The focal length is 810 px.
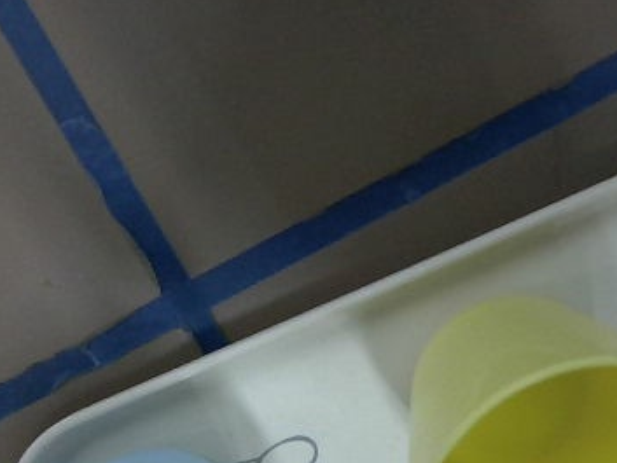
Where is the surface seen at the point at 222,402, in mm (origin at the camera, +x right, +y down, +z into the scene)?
(-25, 50, 236)

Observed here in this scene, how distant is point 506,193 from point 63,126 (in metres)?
0.123

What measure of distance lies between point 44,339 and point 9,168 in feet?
0.161

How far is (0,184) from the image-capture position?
0.746ft

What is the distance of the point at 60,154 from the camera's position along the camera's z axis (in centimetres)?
22.6

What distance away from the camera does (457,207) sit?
0.227 meters

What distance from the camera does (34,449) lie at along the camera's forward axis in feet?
0.755

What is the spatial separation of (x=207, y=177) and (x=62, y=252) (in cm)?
4.6

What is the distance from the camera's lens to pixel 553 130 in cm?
22.2

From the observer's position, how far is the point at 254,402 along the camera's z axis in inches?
9.30

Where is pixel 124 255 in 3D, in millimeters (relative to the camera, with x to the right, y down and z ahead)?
(-51, 7, 231)

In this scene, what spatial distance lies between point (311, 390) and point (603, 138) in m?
0.110

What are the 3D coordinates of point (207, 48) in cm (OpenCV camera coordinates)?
(-2.7, -4.9, 22.0)

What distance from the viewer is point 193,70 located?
0.726 feet

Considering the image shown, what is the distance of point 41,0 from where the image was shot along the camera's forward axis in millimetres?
219

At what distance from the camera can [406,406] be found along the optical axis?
0.775ft
